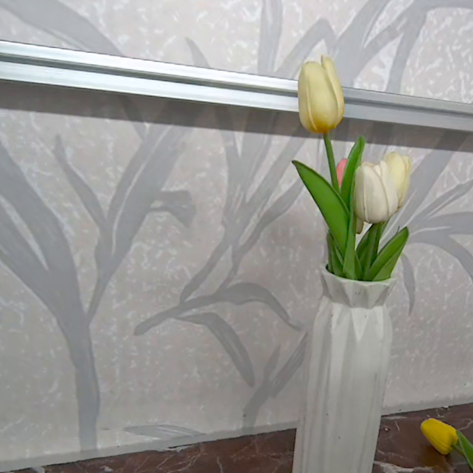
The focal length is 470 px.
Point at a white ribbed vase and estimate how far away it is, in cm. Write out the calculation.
Pixel: (352, 322)
Edges: (303, 393), (382, 403)
Apparent span = √((382 - 303)² + (403 - 393)²) = 80 px
Real span ≈ 7.4 cm
Distance from the camera = focal length · real span / apparent span = 470 · 7.4 / 80 = 43.5 cm
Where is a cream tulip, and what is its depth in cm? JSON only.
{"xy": [319, 82], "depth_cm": 33.0}
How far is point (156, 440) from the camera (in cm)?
60.4
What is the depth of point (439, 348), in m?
0.735
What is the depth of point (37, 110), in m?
0.454
